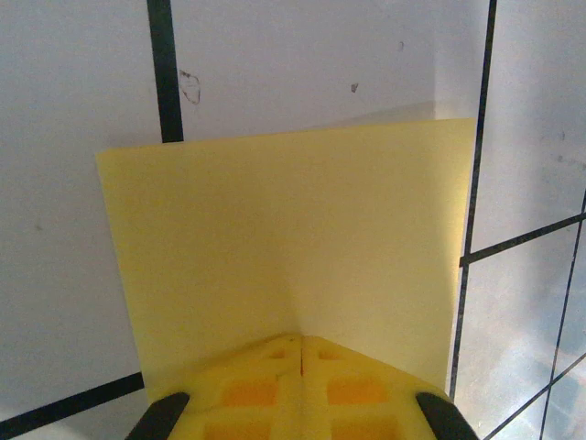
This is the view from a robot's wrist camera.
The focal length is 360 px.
farther object (the surface at (x=154, y=126) | the surface at (x=461, y=400)) = The surface at (x=461, y=400).
the surface at (x=197, y=274) camera depth = 0.072 metres.
camera-nearest of the surface at (x=224, y=170) and the surface at (x=581, y=237) = The surface at (x=224, y=170).
estimated depth of the surface at (x=458, y=21) = 0.101 metres.
the surface at (x=172, y=159) camera depth = 0.066 metres.
